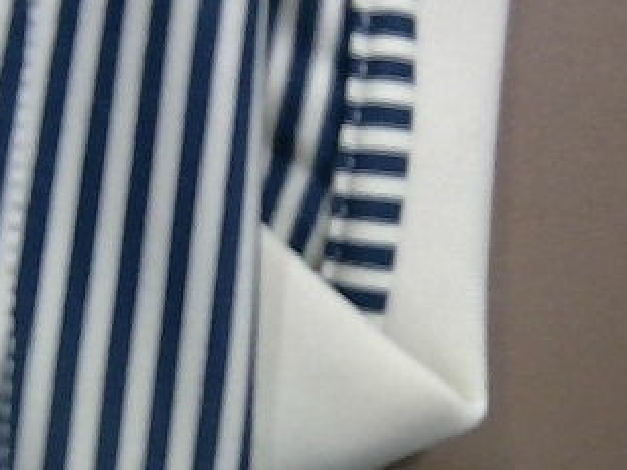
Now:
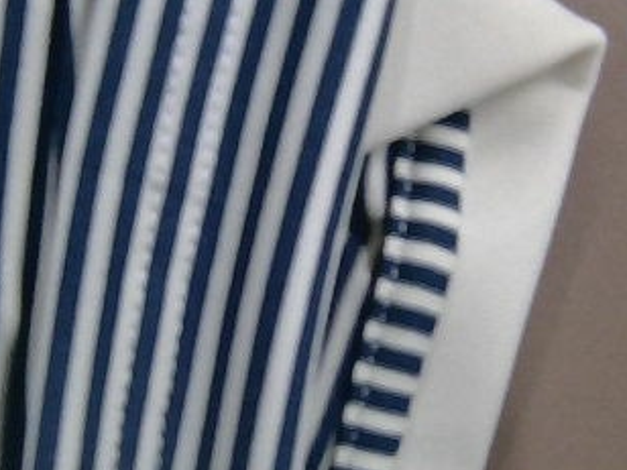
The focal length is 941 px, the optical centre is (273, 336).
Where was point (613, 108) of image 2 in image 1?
out of view
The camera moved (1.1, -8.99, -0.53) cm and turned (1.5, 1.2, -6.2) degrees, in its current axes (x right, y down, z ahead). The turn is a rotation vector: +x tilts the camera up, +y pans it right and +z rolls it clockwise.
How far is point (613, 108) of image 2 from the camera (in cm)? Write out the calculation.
Same point in image 1: out of view, so can't triangulate
Depth ≈ 16.6 cm
